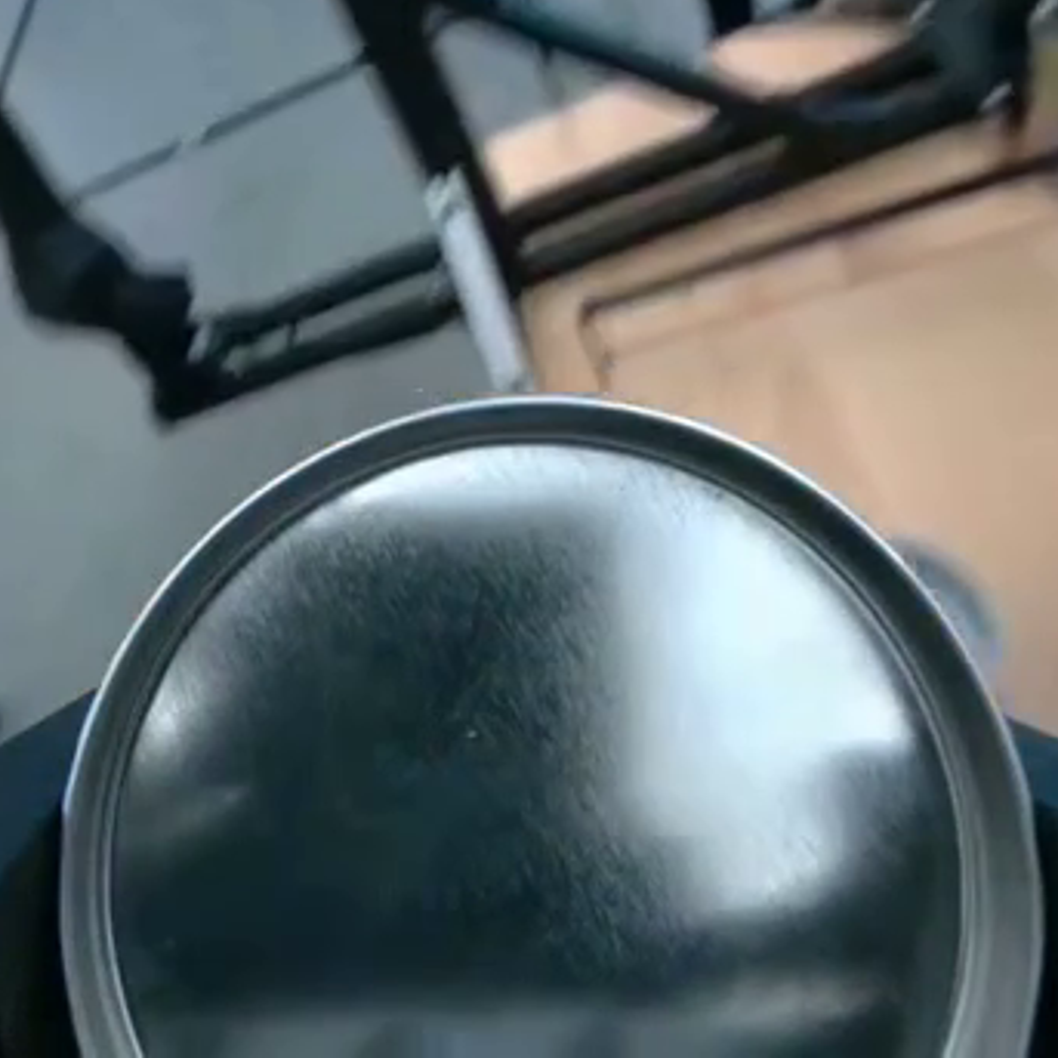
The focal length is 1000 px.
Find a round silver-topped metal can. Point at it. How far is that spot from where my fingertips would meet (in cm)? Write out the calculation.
Where the fingertips would meet: at (509, 678), depth ≈ 10.9 cm
Round silver-topped metal can: at (547, 754), depth ≈ 7.3 cm
Ahead = object depth − fingertip depth = 7.3 − 10.9 = -3.6 cm
Right of the fingertips ≈ -0.1 cm
Down from the fingertips ≈ -0.1 cm
Straight-line distance = √(ahead² + right² + down²) = √((-3.6)² + (-0.1)² + (-0.1)²) = 3.6 cm
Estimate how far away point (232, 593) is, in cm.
7.9
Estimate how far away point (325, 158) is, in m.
2.475
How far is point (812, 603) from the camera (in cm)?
7.6
